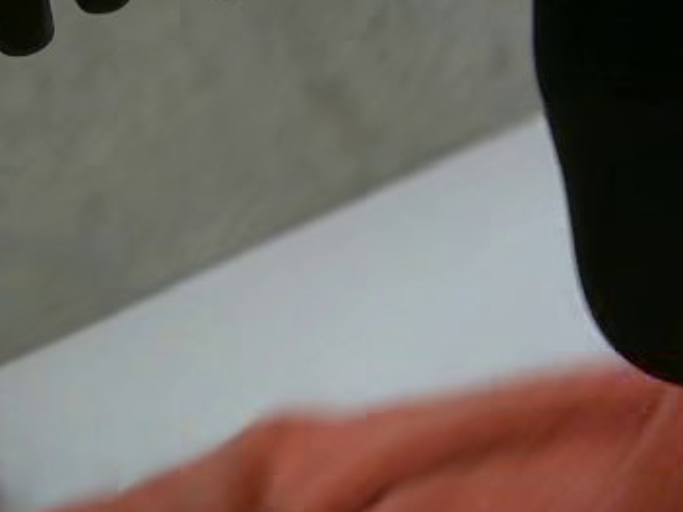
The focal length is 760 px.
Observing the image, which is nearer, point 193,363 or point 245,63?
point 193,363

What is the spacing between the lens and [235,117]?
68.2 cm

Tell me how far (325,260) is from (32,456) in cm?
27.7

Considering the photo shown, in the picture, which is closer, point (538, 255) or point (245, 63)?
point (538, 255)

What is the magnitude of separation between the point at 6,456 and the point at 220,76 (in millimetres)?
363

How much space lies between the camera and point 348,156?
735 millimetres

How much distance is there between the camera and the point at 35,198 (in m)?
0.627

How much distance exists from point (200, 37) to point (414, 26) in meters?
0.206

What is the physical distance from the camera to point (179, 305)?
650 mm

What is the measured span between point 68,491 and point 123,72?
35.2cm

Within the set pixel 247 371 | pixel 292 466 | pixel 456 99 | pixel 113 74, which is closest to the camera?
pixel 292 466

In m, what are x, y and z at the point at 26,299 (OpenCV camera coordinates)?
(-0.278, 0.038, 0.642)

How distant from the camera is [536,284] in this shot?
49.2 cm

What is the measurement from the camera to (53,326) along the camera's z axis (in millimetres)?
657

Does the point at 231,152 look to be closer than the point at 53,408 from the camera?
No

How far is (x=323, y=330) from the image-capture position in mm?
535

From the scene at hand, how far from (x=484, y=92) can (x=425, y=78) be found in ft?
0.218

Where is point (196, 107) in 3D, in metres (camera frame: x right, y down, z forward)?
(-0.128, -0.131, 0.665)

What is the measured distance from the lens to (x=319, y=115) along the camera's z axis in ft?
2.342

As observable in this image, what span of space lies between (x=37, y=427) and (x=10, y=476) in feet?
0.170

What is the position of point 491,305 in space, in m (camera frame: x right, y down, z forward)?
(0.092, 0.031, 0.489)

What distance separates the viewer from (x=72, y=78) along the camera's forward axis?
61.7 centimetres

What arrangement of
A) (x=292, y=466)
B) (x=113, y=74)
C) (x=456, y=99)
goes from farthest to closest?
(x=456, y=99) > (x=113, y=74) > (x=292, y=466)
